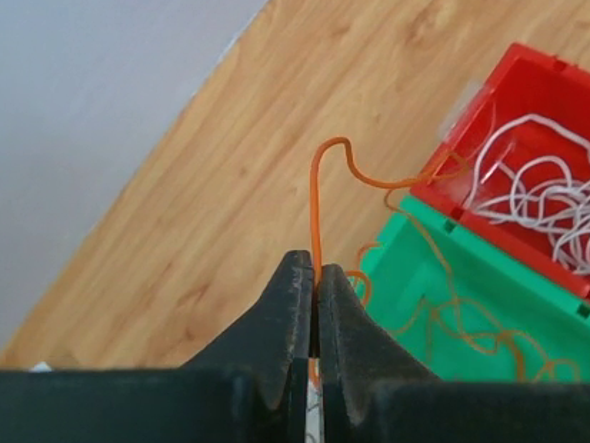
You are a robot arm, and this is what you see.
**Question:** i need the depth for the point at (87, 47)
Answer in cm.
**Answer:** 47.7 centimeters

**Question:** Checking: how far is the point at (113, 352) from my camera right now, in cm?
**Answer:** 54.2 centimeters

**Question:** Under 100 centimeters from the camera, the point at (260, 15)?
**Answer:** yep

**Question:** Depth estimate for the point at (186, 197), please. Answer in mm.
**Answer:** 554 millimeters

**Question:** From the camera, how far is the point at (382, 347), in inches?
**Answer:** 3.6 inches

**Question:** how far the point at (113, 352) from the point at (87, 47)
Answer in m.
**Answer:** 0.255 meters

